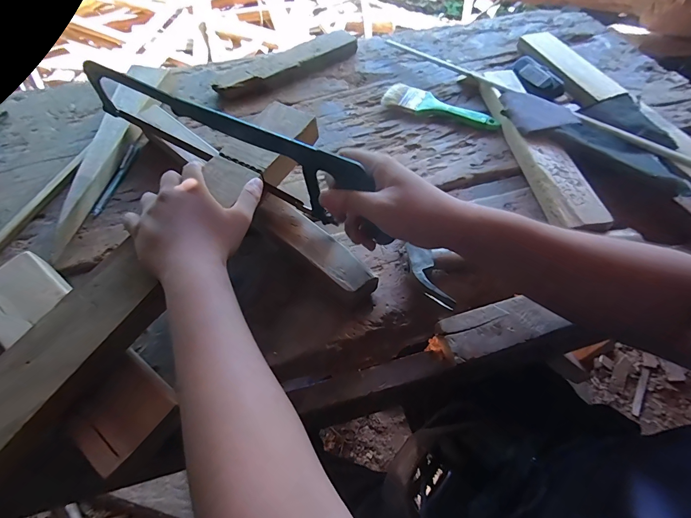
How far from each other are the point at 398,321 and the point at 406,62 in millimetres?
535

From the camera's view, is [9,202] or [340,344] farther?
[9,202]

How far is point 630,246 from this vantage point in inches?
12.19

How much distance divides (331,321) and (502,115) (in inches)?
16.68

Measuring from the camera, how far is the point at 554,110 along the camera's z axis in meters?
0.518

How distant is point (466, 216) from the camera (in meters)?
0.298

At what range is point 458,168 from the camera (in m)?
0.515

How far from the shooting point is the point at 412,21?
2117 millimetres

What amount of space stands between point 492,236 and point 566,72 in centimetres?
47.5

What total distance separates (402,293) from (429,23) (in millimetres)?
2321

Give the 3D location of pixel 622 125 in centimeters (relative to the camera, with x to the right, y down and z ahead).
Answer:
(40.3, -19.4, 50.1)

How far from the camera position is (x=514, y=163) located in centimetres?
51.8

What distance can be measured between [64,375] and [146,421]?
0.077 metres

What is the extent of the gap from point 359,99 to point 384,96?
46mm

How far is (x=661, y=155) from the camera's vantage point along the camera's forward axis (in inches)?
18.23

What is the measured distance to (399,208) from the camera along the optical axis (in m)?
0.290

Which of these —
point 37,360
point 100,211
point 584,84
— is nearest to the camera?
point 37,360

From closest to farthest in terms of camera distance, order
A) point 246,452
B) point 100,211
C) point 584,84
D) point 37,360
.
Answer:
point 246,452 → point 37,360 → point 100,211 → point 584,84

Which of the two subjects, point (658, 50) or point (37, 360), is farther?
point (658, 50)

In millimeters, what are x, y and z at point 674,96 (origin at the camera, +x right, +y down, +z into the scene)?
(562, -278, 589)

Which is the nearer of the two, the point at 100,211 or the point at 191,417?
the point at 191,417

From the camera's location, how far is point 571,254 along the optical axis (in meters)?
0.303

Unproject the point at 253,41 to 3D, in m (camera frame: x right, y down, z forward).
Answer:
(-0.397, -0.940, 1.487)
